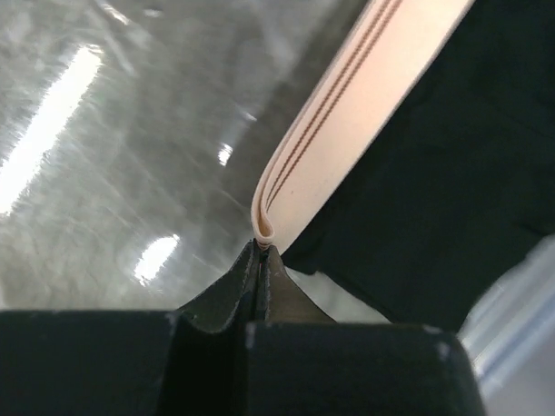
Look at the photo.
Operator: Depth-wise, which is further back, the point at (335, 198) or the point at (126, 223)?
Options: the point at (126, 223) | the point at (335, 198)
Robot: the point at (335, 198)
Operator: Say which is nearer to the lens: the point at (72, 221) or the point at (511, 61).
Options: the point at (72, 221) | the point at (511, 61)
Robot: the point at (72, 221)
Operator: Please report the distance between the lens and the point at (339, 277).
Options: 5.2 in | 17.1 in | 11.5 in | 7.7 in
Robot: 7.7 in
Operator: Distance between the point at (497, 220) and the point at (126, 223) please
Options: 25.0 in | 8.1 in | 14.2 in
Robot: 8.1 in
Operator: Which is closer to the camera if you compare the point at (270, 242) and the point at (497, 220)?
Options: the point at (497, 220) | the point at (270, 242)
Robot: the point at (270, 242)
